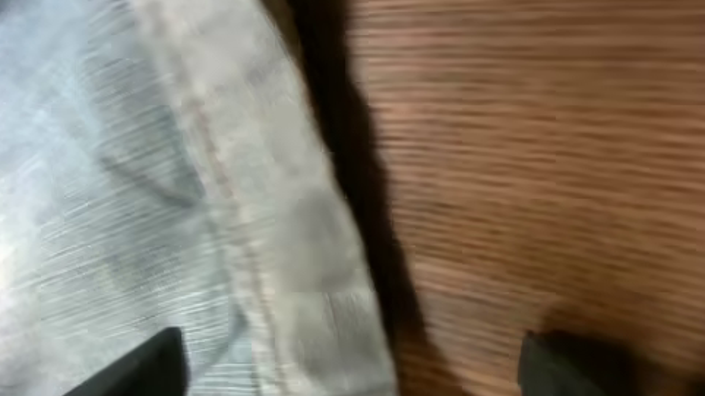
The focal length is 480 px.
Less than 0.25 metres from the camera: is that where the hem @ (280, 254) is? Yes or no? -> Yes
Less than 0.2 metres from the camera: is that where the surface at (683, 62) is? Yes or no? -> Yes
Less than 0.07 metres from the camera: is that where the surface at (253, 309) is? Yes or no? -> No
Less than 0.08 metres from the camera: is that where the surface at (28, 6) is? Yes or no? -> No
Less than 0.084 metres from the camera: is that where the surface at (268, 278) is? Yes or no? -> No
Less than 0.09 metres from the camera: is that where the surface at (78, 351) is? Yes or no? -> No
